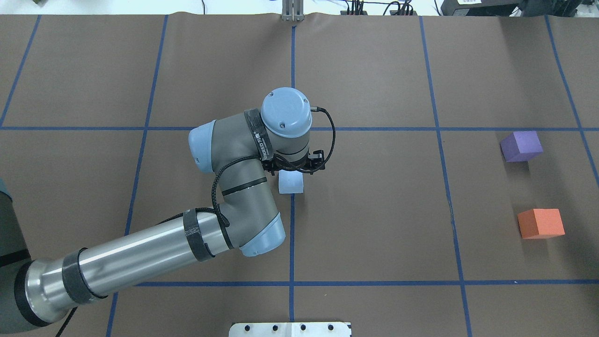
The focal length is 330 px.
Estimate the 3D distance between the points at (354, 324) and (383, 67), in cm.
70.4
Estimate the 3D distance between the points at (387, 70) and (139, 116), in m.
0.720
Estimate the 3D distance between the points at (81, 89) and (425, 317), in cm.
108.2
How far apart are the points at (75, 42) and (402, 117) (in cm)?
99.6
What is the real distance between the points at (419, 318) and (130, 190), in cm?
75.8
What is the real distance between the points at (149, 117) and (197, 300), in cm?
50.2
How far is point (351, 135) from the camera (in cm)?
89.5
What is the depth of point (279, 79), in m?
0.959
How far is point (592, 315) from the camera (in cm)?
74.1
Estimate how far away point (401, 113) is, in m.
0.925
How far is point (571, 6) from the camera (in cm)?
111.5
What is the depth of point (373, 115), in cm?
91.5
